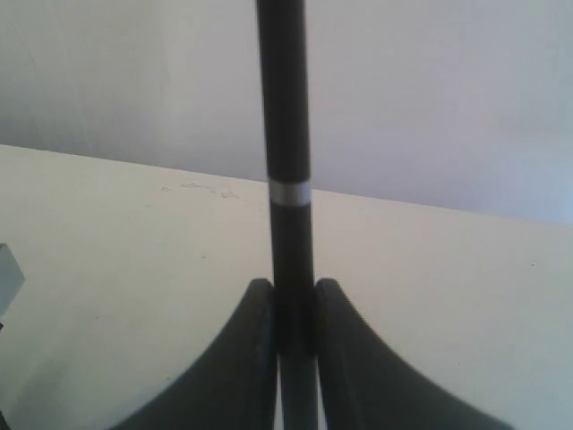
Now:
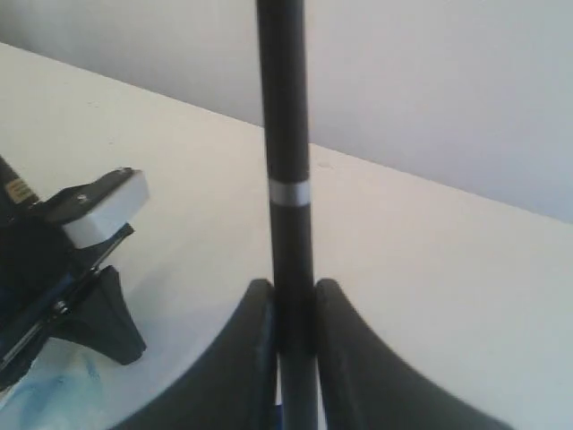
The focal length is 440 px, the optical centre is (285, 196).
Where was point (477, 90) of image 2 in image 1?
[368, 94]
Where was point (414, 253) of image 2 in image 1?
[350, 271]
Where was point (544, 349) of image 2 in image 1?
[503, 344]
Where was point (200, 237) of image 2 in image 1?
[95, 311]
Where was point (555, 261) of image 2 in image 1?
[478, 250]
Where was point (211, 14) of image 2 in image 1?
[55, 41]
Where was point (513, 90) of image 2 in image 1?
[402, 90]
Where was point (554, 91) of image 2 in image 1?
[439, 87]
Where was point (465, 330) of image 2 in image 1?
[425, 344]
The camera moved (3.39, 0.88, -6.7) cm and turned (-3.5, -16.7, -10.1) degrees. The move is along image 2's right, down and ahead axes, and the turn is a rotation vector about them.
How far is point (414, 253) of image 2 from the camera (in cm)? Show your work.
Match in image 1: (350, 271)
Lens distortion: small
With the camera's turn undone = (350, 271) rotated by (3.5, 16.7, 10.1) degrees = (475, 272)
Disparity in x = 475 - 414 = 61 px
Pixels from centre = 475 - 285 = 190 px
Depth = (focal length * move right - pixels from centre * move ahead) / disparity = (440 * 3.39 - 190 * (-6.7)) / 61 = (1491.6 - (-1273)) / 61 = 2764.6 / 61 = 45.3 cm
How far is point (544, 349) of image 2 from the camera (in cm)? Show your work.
Match in image 1: (503, 344)
Lens distortion: small
With the camera's turn undone = (503, 344) rotated by (3.5, 16.7, 10.1) degrees = (651, 397)
Disparity in x = 651 - 544 = 107 px
Pixels from centre = 651 - 285 = 366 px
Depth = (focal length * move right - pixels from centre * move ahead) / disparity = (440 * 3.39 - 366 * (-6.7)) / 107 = (1491.6 - (-2452.2)) / 107 = 3943.8 / 107 = 36.9 cm
